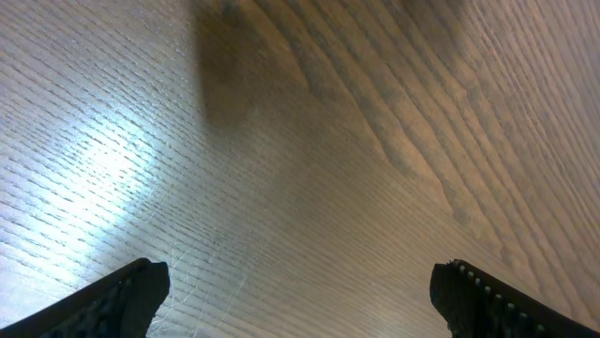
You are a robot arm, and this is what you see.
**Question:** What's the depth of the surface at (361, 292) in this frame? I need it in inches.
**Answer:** 9.9 inches

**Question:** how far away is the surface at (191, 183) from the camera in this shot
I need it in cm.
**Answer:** 18.0 centimeters

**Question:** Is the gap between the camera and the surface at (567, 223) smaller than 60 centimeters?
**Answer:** yes

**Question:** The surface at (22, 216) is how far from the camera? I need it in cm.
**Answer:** 16.1 centimeters

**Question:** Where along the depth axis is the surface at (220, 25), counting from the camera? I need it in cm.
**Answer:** 15.5 centimeters

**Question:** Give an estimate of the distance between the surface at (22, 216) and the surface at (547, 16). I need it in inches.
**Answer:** 13.6 inches

